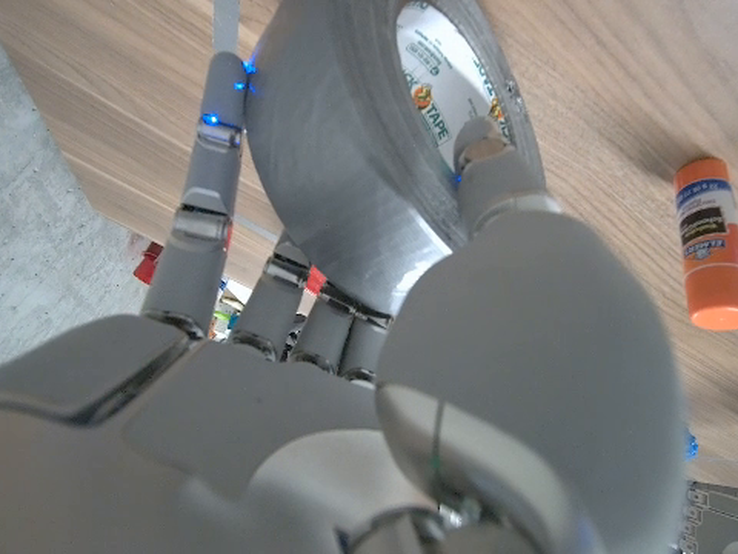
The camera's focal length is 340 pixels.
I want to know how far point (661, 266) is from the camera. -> Roughly 31.7 cm
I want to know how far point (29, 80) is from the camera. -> Roughly 38.0 cm
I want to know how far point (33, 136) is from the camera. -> Roughly 43.9 cm
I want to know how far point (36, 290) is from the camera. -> Roughly 58.7 cm
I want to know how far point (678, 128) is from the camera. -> Roughly 22.0 cm
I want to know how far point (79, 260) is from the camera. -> Roughly 67.7 cm
